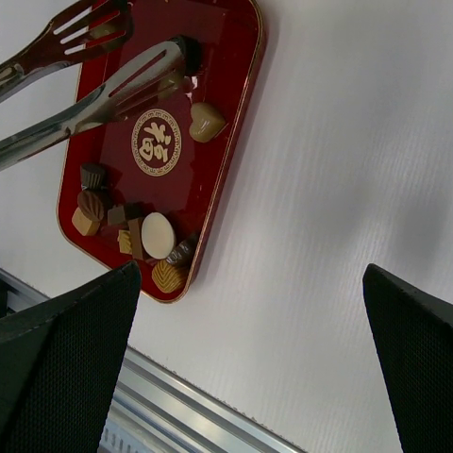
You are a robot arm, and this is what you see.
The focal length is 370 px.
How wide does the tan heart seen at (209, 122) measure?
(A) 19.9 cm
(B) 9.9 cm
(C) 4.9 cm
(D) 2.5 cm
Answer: (D)
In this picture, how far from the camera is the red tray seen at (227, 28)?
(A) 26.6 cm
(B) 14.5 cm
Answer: (A)
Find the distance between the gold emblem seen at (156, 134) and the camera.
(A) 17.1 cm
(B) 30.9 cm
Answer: (B)
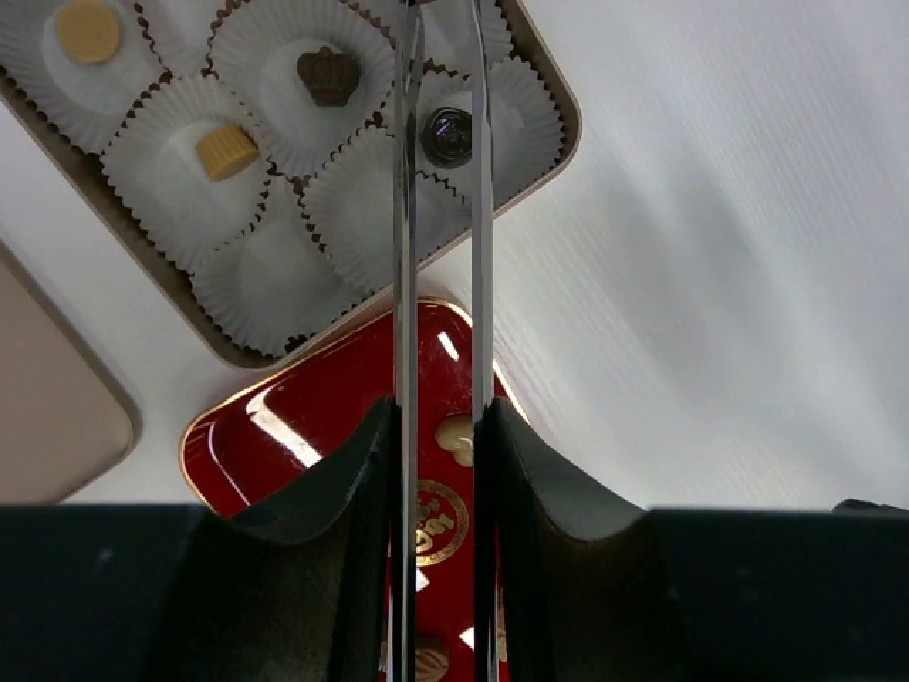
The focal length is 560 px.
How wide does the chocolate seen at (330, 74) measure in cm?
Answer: 2.6 cm
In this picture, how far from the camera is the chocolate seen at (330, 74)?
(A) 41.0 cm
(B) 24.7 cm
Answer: (B)
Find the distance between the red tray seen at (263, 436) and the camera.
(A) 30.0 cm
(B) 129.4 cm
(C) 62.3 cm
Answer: (A)
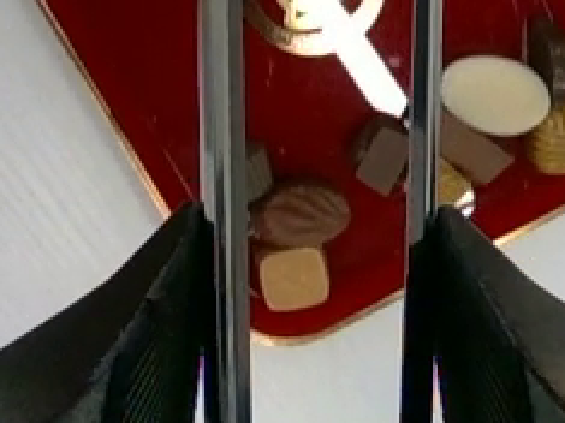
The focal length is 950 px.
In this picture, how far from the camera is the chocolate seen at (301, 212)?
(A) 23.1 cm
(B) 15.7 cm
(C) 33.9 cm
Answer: (C)
